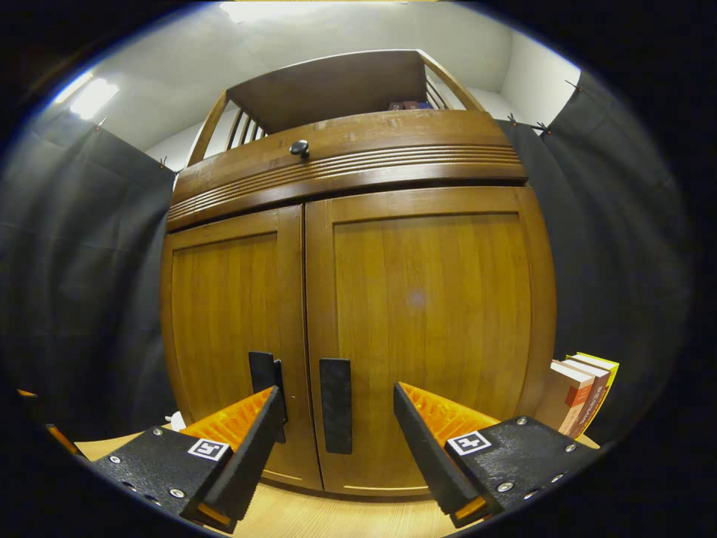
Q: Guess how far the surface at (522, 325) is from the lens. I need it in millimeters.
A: 215
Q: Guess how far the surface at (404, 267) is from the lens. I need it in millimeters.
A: 250
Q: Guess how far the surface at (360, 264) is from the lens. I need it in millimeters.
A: 260
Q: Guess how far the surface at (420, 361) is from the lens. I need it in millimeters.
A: 233
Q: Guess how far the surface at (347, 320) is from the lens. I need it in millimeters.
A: 253
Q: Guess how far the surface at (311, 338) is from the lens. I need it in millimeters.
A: 257
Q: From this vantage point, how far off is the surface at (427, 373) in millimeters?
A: 229
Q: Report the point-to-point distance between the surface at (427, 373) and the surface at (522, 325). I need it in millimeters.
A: 124
